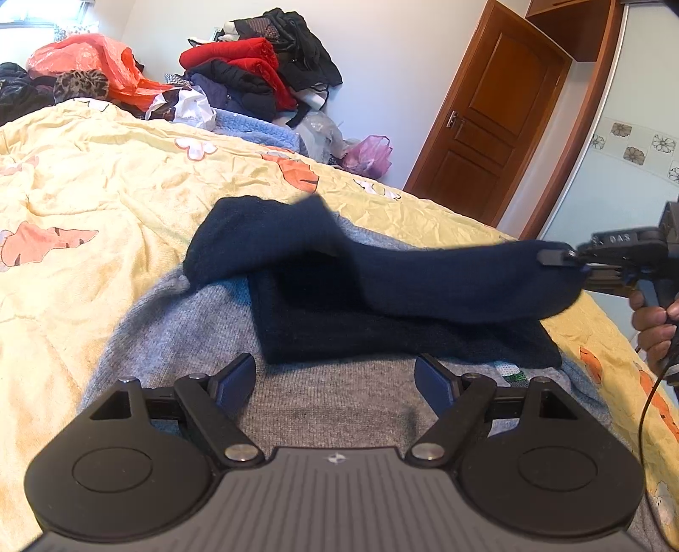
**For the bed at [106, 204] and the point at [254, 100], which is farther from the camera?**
point at [254, 100]

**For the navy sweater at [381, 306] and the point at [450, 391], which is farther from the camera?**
navy sweater at [381, 306]

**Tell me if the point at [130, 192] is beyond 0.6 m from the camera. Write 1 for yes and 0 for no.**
0

